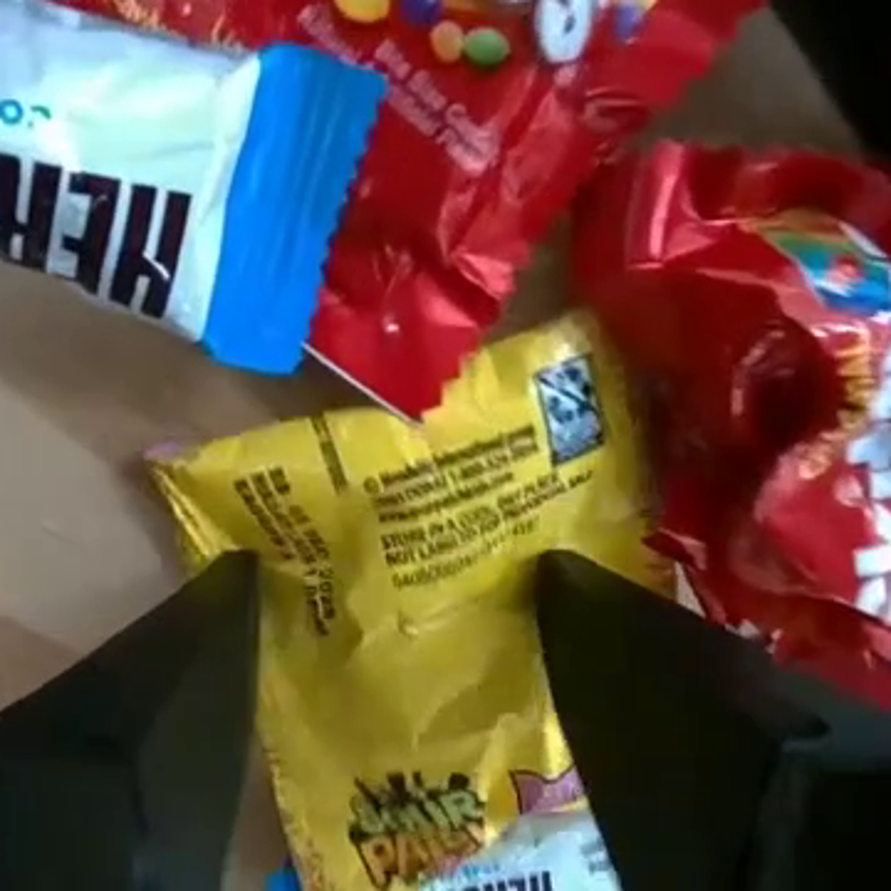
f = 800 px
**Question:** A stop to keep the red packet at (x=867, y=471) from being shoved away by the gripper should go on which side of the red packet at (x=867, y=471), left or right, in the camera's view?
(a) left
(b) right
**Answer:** (b) right

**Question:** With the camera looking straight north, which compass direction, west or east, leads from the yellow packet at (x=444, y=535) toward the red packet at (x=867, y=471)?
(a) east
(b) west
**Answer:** (a) east

